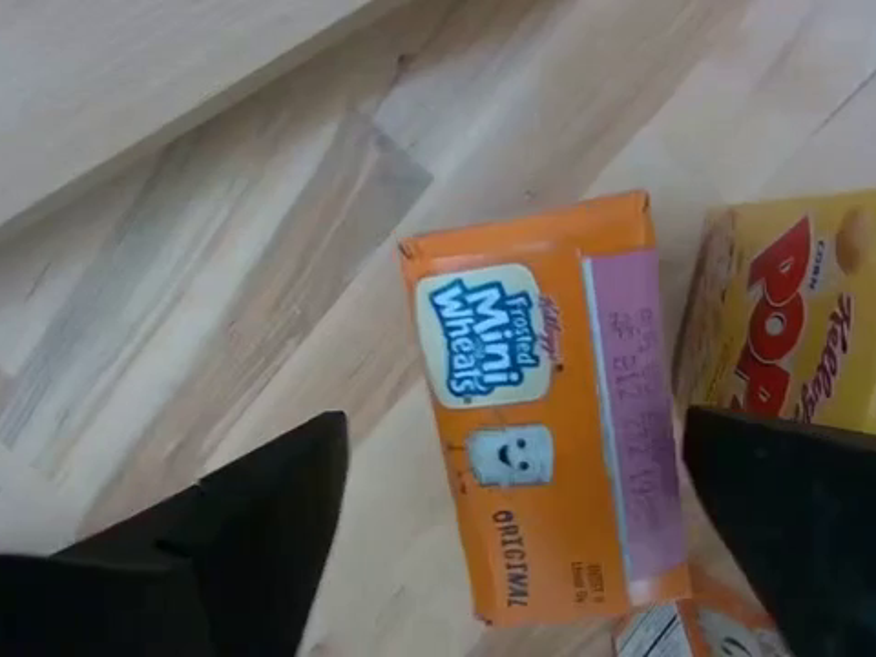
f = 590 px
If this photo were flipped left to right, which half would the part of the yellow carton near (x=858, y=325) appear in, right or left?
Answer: Left.
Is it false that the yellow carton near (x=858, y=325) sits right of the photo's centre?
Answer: No.
